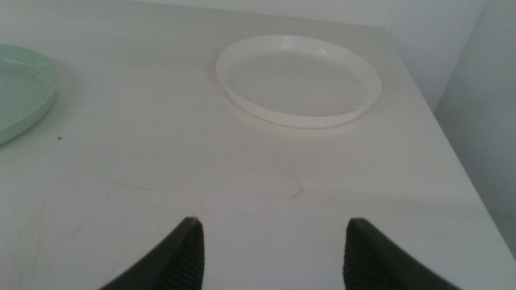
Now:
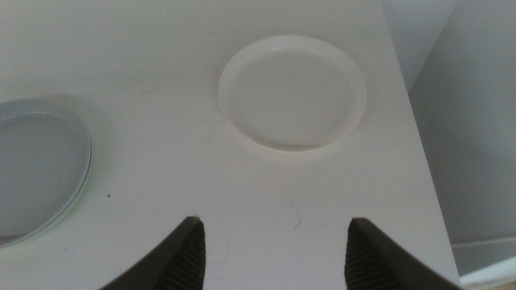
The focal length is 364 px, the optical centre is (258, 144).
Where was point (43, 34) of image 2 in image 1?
[43, 14]
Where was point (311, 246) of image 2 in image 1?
[315, 217]
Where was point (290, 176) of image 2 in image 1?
[291, 146]
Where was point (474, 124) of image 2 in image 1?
[493, 168]
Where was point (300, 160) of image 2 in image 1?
[303, 135]
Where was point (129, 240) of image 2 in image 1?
[68, 184]
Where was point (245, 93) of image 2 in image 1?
[246, 77]
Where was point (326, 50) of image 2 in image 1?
[335, 56]
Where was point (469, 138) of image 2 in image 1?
[489, 185]
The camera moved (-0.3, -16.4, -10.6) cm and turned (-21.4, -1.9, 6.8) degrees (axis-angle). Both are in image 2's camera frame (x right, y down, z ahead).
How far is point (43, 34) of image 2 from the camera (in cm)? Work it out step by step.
In image 1: (43, 14)
Lens distortion: small
Without the rotation = (43, 14) rotated by (21.4, 1.9, -6.8) degrees = (-13, -132)
Shift in y = -132 - 34 = -166 px
Pixels from centre = -132 - 144 = -276 px
Depth = (focal length * move down - pixels from centre * move ahead) / shift = (364 * (-16.4) - (-276) * (-10.6)) / (-166) = (-5969.6 - 2925.6) / (-166) = -8895.2 / (-166) = 53.6 cm
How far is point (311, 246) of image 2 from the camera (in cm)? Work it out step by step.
In image 1: (315, 217)
Lens distortion: small
Without the rotation = (315, 217) rotated by (21.4, 1.9, -6.8) degrees = (328, 72)
Shift in y = 72 - 246 = -174 px
Pixels from centre = 72 - 144 = -72 px
Depth = (focal length * move down - pixels from centre * move ahead) / shift = (364 * (-16.4) - (-72) * (-10.6)) / (-174) = (-5969.6 - 763.2) / (-174) = -6732.8 / (-174) = 38.7 cm
